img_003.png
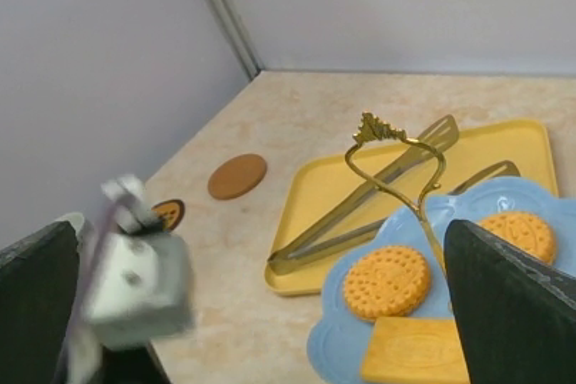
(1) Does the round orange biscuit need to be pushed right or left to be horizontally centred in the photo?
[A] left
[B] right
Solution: [A]
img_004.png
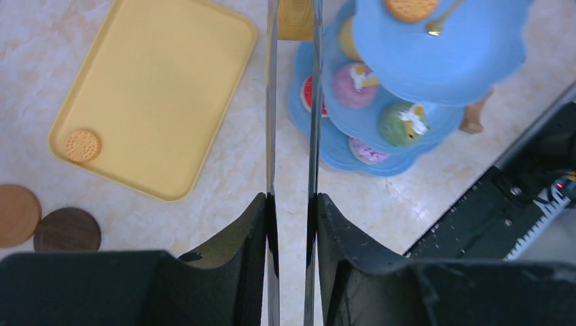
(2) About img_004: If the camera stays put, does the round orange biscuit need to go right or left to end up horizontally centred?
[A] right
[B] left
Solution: [A]
